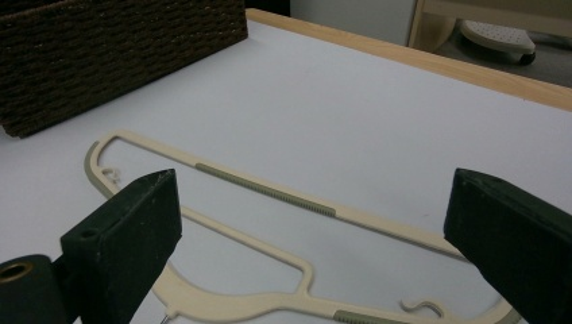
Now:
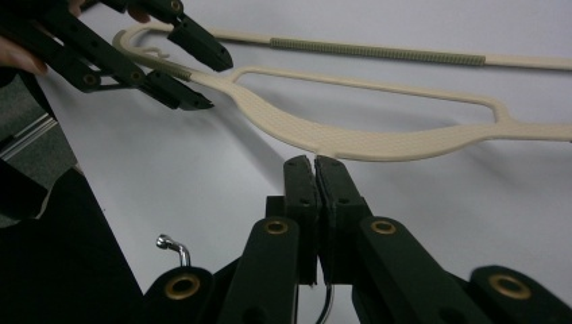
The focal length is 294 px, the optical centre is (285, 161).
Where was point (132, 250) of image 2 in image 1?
out of view
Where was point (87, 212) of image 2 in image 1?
out of view
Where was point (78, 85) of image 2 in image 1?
moved
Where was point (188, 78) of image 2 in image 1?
moved
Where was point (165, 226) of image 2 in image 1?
out of view
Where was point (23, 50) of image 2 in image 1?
moved
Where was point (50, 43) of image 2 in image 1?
moved
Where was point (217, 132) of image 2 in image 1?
hidden
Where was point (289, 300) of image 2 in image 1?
on the gripper
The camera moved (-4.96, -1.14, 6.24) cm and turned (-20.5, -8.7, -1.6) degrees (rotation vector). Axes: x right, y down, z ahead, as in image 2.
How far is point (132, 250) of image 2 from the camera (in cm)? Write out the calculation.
In image 1: out of view, so can't triangulate
Estimated depth ≈ 18.1 cm
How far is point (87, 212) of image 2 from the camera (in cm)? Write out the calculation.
In image 1: out of view, so can't triangulate
Estimated depth ≈ 28.9 cm
